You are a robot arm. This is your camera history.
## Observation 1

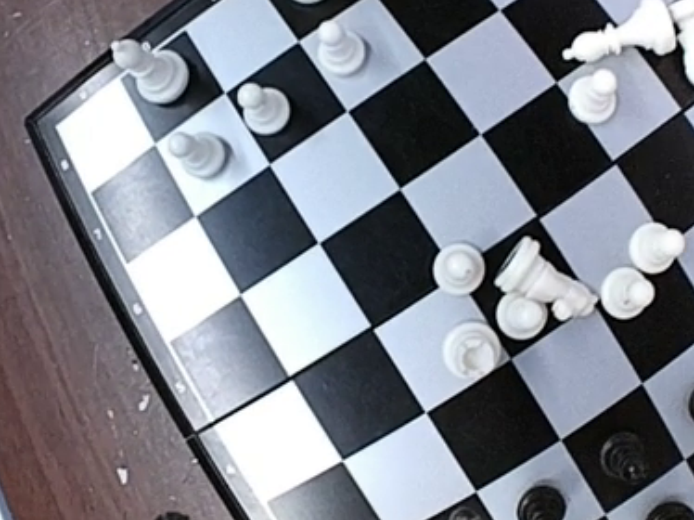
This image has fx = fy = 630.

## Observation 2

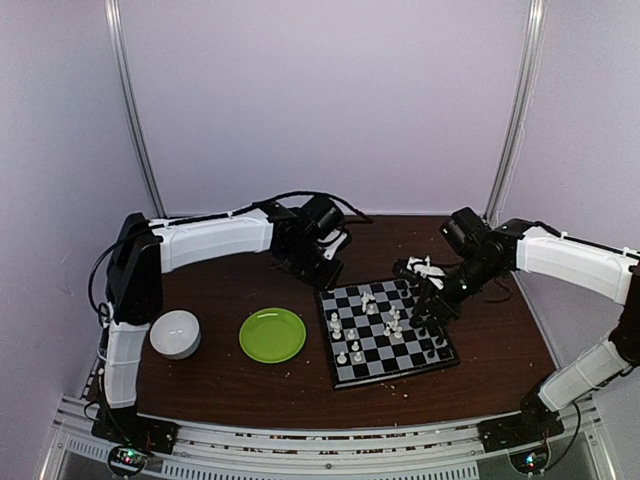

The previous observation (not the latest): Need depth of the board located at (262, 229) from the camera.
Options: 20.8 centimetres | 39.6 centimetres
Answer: 20.8 centimetres
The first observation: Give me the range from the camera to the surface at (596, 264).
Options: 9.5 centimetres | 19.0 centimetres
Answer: 19.0 centimetres
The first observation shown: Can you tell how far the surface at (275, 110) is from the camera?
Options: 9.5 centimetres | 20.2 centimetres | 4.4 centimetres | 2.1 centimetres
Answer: 20.2 centimetres
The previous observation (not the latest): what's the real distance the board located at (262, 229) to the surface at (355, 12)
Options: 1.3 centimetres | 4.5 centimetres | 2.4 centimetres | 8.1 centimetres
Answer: 8.1 centimetres
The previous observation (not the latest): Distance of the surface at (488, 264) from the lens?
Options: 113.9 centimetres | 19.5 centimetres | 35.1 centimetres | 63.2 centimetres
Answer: 19.5 centimetres
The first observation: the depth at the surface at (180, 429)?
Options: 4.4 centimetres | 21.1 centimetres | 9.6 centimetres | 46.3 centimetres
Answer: 21.1 centimetres
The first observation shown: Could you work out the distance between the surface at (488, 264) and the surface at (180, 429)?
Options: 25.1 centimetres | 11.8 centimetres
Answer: 11.8 centimetres
